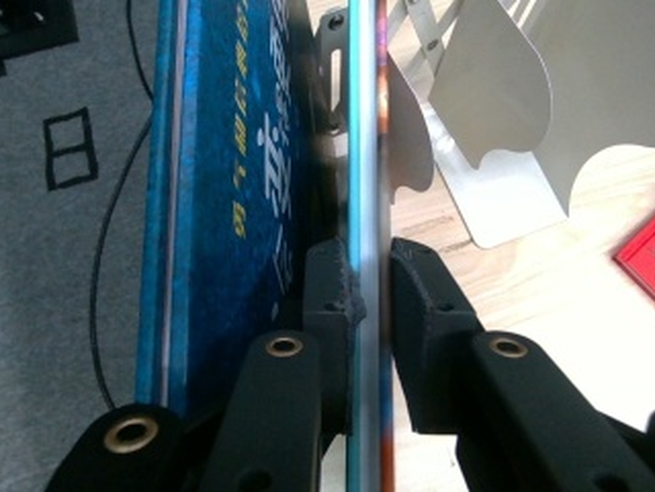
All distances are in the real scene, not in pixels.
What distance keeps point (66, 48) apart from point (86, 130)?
0.269m

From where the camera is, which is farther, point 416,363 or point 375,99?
point 375,99

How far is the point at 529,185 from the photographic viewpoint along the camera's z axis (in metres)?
0.383

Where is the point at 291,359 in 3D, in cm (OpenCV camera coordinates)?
(-0.5, 1.7, 6.7)

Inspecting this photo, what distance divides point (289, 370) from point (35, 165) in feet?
4.196

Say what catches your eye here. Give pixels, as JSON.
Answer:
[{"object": "blue book", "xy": [234, 185]}]

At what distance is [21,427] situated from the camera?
0.929m

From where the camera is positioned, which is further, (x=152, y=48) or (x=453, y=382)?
(x=152, y=48)

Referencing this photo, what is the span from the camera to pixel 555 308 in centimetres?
35.4

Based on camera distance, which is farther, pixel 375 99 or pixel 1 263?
pixel 1 263

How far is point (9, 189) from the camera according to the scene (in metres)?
1.080

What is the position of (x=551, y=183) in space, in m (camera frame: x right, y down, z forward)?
(0.193, -0.054, 0.381)

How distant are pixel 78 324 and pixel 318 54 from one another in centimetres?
94.9

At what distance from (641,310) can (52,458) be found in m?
1.068

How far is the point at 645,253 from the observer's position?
356mm

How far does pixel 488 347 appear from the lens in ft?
0.229

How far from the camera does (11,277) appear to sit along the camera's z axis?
1020 mm

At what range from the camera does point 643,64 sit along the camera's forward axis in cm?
25.7
